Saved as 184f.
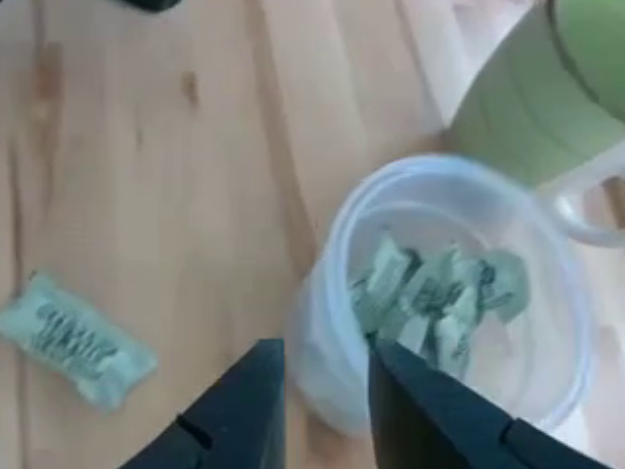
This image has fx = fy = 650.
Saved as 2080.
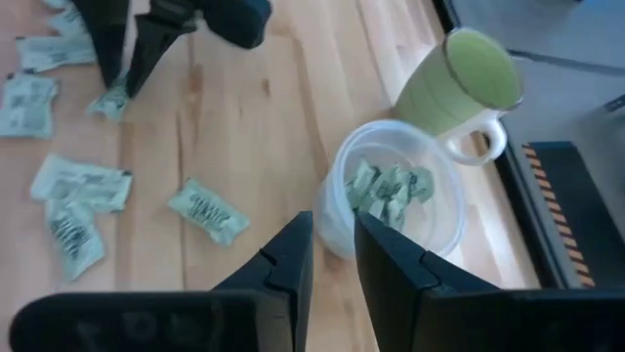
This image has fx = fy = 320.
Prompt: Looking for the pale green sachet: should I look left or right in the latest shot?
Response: Left.

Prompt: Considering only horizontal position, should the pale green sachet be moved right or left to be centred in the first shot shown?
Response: Right.

